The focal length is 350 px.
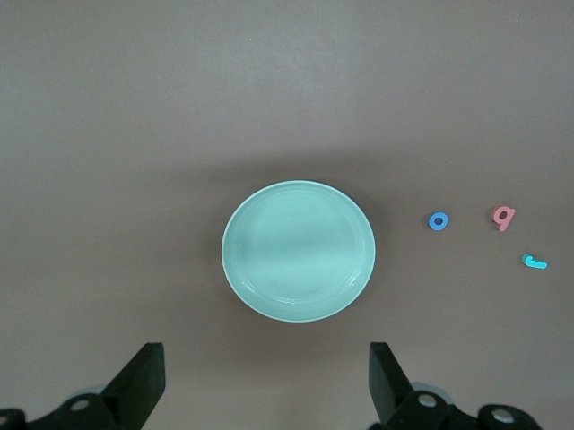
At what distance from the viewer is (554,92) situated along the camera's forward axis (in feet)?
1.362

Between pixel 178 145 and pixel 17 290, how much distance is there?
12.47 inches

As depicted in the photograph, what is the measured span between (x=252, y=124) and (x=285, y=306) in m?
0.248

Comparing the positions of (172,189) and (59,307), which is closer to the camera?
(172,189)

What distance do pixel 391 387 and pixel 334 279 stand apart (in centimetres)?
36.4

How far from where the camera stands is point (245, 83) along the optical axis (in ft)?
1.345

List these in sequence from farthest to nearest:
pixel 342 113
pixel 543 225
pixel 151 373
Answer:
pixel 543 225
pixel 342 113
pixel 151 373

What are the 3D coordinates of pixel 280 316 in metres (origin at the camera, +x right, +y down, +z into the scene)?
(-0.013, 0.134, 0.476)

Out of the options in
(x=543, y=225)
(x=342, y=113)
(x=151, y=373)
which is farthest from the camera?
(x=543, y=225)

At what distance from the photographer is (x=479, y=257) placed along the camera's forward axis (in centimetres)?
47.8

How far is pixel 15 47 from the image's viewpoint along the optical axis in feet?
1.301

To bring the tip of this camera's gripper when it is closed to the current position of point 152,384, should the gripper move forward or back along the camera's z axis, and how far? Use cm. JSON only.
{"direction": "back", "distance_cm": 2.7}

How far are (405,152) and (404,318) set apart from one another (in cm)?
24.0

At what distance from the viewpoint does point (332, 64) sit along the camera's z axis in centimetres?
40.4

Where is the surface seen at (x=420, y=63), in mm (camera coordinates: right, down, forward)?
(153, -183, 405)

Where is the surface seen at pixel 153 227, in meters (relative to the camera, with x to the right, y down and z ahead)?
(-0.181, 0.012, 0.461)

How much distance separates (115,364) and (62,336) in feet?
0.283

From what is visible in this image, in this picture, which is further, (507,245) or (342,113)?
(507,245)

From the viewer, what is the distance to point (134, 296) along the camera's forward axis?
49.1cm

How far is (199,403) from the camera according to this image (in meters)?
0.547

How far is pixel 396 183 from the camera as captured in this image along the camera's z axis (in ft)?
1.465

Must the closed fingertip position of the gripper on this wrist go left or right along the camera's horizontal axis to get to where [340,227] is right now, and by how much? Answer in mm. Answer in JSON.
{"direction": "right", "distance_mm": 77}

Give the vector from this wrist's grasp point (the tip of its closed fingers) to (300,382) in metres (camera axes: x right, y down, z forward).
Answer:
(0.026, 0.191, 0.372)

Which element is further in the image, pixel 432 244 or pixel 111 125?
pixel 432 244

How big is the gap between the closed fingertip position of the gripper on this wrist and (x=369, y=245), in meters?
0.304

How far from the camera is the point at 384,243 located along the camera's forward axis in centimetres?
47.1

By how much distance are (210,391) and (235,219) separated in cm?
29.4
